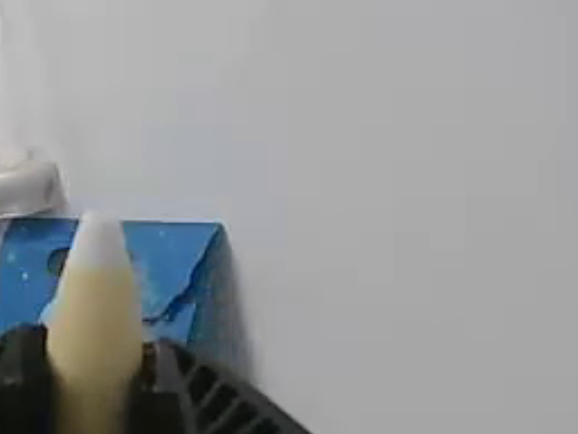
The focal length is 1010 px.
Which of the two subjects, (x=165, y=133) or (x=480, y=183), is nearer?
(x=480, y=183)

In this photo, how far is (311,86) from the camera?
550 millimetres

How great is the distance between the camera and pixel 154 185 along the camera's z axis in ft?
2.060

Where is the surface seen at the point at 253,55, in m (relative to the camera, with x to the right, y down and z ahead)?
(-0.020, -0.091, 0.567)

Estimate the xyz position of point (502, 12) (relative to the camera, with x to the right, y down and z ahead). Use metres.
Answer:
(0.098, -0.095, 0.482)

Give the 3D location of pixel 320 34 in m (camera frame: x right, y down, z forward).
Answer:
(0.017, -0.097, 0.540)

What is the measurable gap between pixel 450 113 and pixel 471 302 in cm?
9.5

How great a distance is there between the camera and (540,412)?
0.515m

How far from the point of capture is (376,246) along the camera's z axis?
54.6 centimetres

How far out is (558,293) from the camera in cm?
49.6

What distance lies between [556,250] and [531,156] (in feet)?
0.148

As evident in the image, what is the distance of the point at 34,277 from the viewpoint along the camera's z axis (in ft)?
2.177

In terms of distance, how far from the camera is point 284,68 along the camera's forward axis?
0.557 m

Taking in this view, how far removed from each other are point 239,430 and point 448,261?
1.387ft

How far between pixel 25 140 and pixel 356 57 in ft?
0.885

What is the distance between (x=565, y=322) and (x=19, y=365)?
1.357ft

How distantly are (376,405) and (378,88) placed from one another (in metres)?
0.173

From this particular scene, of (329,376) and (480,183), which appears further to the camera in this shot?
(329,376)

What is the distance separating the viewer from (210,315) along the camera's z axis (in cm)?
59.9

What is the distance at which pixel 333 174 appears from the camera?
0.552 meters
